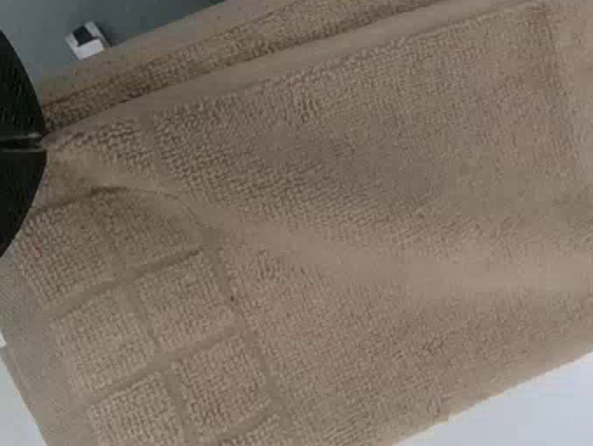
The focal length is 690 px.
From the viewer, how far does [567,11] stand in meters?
0.24

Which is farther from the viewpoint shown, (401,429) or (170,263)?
(401,429)

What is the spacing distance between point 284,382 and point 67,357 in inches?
2.87

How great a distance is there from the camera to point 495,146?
246mm

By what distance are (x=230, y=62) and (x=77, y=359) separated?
10.5 centimetres

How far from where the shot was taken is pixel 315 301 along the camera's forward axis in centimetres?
24.3

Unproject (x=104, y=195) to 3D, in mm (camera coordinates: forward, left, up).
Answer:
(215, 60, 9)

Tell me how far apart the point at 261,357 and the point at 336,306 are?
3.1cm

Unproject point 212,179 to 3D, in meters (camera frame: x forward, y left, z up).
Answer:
(0.220, 0.027, 0.014)

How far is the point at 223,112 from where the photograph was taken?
21.8 cm

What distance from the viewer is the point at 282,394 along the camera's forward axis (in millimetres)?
244

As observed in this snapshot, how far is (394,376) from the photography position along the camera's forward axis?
25.7cm

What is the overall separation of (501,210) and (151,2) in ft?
2.68

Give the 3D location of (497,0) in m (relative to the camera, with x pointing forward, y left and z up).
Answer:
(0.236, -0.070, 0.078)

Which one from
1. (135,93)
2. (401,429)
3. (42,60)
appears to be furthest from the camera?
(42,60)

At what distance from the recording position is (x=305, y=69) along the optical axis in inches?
8.77

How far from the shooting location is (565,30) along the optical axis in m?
0.24

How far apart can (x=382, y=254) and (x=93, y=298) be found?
9.7cm

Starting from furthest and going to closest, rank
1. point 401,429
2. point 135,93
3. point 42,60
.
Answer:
1. point 42,60
2. point 401,429
3. point 135,93

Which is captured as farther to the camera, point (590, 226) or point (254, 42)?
point (590, 226)

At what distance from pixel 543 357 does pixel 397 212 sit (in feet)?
0.29

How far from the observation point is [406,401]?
0.849ft
